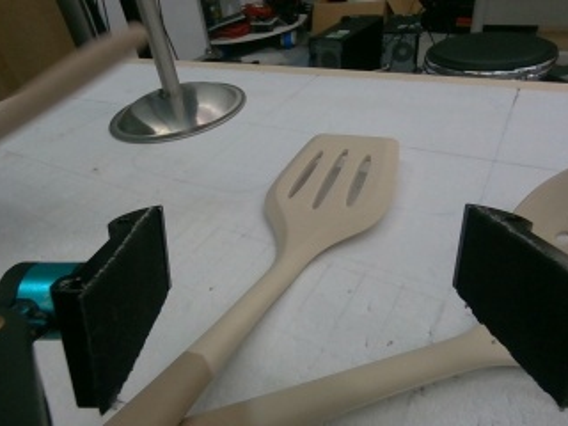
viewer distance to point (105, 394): 6.8 centimetres.
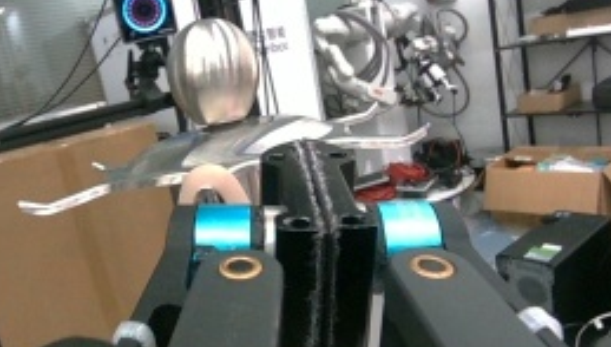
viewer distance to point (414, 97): 293.3 centimetres.
